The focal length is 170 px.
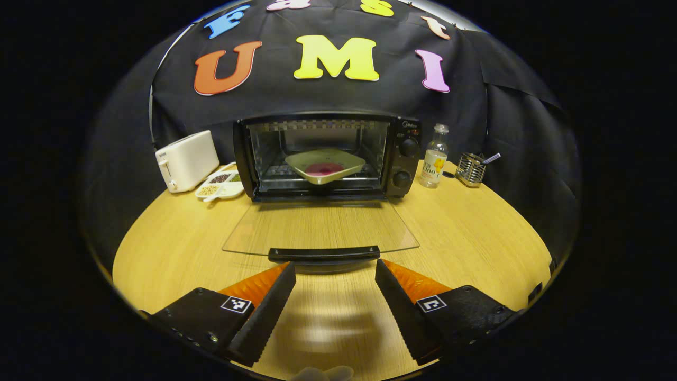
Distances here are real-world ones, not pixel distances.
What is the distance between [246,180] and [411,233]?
0.325m

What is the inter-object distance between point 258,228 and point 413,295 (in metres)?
0.265

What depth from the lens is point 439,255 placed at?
217 millimetres

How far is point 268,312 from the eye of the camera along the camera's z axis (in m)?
0.072

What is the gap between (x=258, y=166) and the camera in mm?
305

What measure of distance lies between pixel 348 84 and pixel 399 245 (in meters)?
0.631

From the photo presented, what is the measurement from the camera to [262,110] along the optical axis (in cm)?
51.2

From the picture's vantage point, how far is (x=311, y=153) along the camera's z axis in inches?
15.61

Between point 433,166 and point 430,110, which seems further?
point 430,110

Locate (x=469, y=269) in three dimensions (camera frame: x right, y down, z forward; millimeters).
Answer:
(214, 138, 180)

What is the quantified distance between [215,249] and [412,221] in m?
0.357

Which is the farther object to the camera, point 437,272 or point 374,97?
point 374,97

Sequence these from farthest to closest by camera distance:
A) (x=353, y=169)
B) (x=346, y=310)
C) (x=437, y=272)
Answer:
(x=353, y=169) > (x=437, y=272) > (x=346, y=310)

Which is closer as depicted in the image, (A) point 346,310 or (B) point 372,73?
(A) point 346,310

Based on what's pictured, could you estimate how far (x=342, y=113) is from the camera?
0.798 ft

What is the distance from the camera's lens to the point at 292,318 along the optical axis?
0.454 ft

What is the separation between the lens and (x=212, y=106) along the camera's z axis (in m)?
0.441

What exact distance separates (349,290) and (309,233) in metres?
0.125

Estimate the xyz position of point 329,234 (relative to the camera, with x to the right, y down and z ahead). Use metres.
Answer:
(-0.011, 0.074, 0.266)

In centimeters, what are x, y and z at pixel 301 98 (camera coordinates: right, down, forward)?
(-12.8, -39.7, 52.3)

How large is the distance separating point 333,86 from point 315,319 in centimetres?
72.4

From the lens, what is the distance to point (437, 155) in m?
0.350

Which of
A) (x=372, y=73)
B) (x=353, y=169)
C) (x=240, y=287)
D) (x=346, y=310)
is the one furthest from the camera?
(x=372, y=73)
